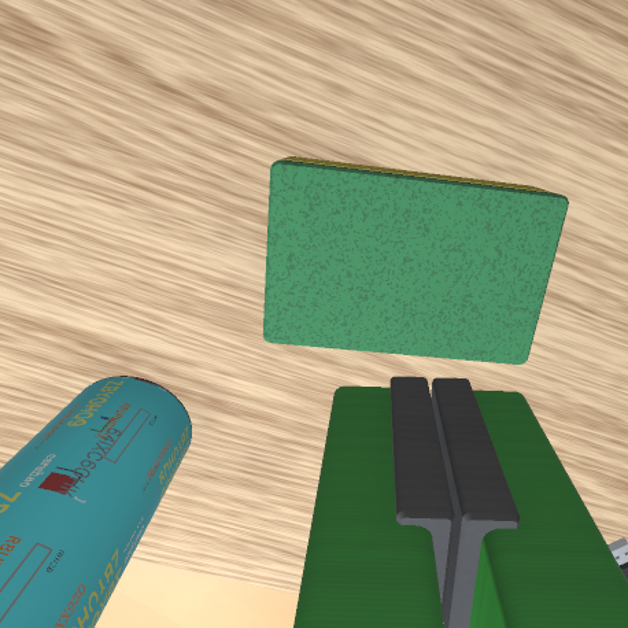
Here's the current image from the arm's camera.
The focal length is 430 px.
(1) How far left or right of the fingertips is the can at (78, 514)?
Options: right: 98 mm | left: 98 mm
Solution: left: 98 mm
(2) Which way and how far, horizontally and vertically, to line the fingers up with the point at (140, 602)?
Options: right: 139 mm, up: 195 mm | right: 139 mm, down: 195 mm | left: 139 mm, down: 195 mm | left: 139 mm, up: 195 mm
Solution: left: 139 mm, down: 195 mm
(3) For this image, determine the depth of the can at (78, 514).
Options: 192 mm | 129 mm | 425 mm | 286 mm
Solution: 129 mm
